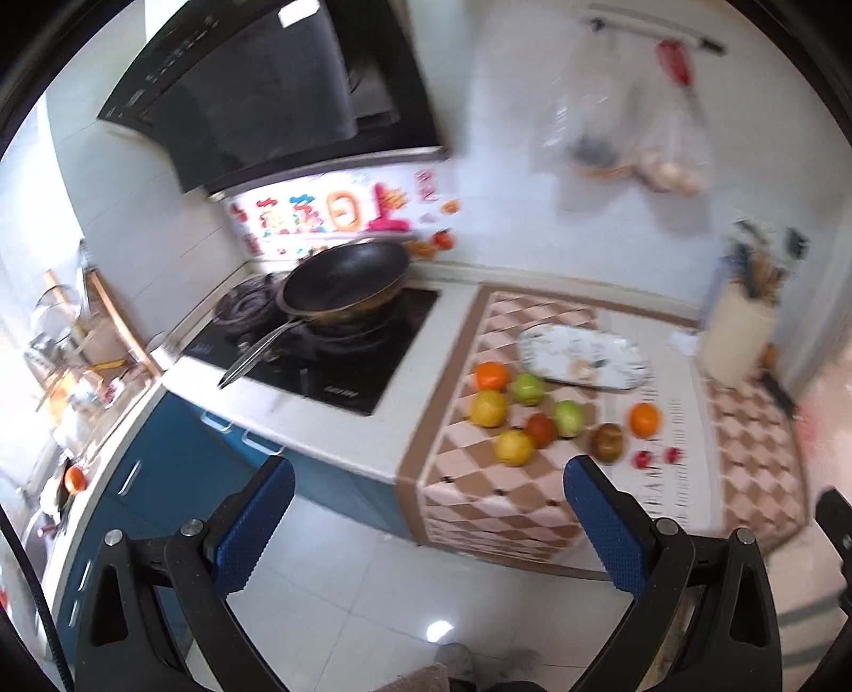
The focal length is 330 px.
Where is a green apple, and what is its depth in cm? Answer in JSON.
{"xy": [527, 390], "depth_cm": 52.3}
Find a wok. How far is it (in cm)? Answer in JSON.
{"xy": [344, 284], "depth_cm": 76.7}
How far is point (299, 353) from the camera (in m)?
0.711
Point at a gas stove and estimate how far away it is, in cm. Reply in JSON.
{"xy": [353, 382], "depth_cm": 63.2}
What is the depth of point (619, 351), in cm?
59.5
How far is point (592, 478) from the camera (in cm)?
9.1
